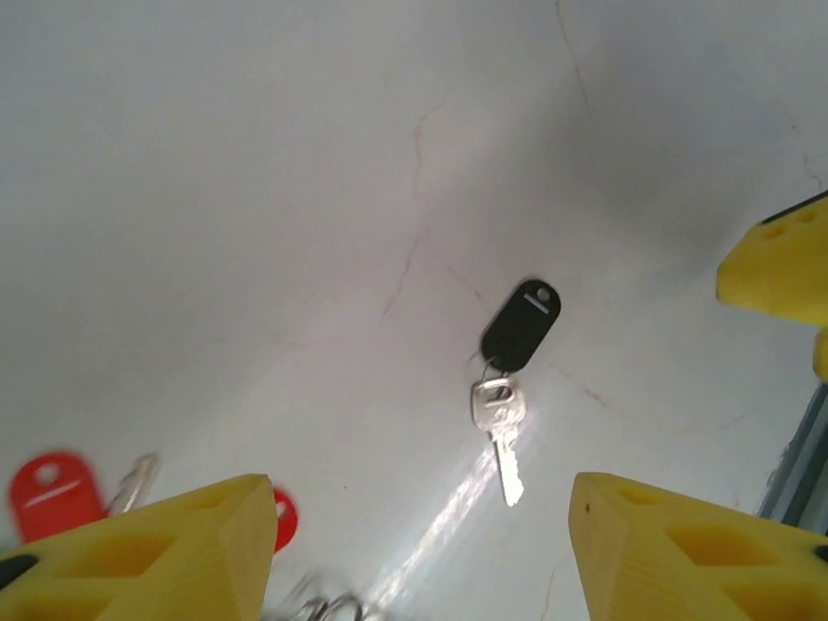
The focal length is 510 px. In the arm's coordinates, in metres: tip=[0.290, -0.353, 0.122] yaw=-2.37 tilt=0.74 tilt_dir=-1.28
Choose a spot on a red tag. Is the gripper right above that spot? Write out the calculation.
Red tag: at (289, 516)
Spot straight below the gripper: (315, 456)
Offset right in the picture ~ -0.009 m
Offset up in the picture ~ -0.019 m
Picture right, in the arm's axes = (cos(yaw), sin(yaw)) = (cos(-2.37), sin(-2.37)) = (-0.717, -0.697)
Picture up, in the arm's axes = (-sin(yaw), cos(yaw)) = (0.697, -0.717)
Move = offset right * picture right + offset up * picture up = -0.009 * (-0.717, -0.697) + (-0.019) * (0.697, -0.717) = (-0.007, 0.020) m
Target = tip + move = (0.290, -0.353) + (-0.007, 0.020) = (0.283, -0.333) m
Length of the move = sqrt((-0.007)**2 + 0.020**2) = 0.021 m
Lined up (within 0.02 m)? 0.021 >= 0.02, so no
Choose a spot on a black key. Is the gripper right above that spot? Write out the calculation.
Black key: at (510, 342)
Spot straight below the gripper: (315, 456)
Offset right in the picture ~ 0.081 m
Offset up in the picture ~ 0.045 m
Picture right, in the arm's axes = (cos(yaw), sin(yaw)) = (cos(-2.37), sin(-2.37)) = (-0.717, -0.697)
Picture up, in the arm's axes = (-sin(yaw), cos(yaw)) = (0.697, -0.717)
Move = offset right * picture right + offset up * picture up = 0.081 * (-0.717, -0.697) + 0.045 * (0.697, -0.717) = (-0.027, -0.089) m
Target = tip + move = (0.290, -0.353) + (-0.027, -0.089) = (0.263, -0.442) m
Length of the move = sqrt((-0.027)**2 + (-0.089)**2) = 0.093 m
Lined up (within 0.02 m)? 0.093 >= 0.02, so no
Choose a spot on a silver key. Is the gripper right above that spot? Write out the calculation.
Silver key: at (498, 401)
Spot straight below the gripper: (315, 456)
Offset right in the picture ~ 0.078 m
Offset up in the picture ~ 0.020 m
Picture right, in the arm's axes = (cos(yaw), sin(yaw)) = (cos(-2.37), sin(-2.37)) = (-0.717, -0.697)
Picture up, in the arm's axes = (-sin(yaw), cos(yaw)) = (0.697, -0.717)
Move = offset right * picture right + offset up * picture up = 0.078 * (-0.717, -0.697) + 0.020 * (0.697, -0.717) = (-0.042, -0.069) m
Target = tip + move = (0.290, -0.353) + (-0.042, -0.069) = (0.248, -0.422) m
Length of the move = sqrt((-0.042)**2 + (-0.069)**2) = 0.081 m
Lined up (within 0.02 m)? 0.081 >= 0.02, so no
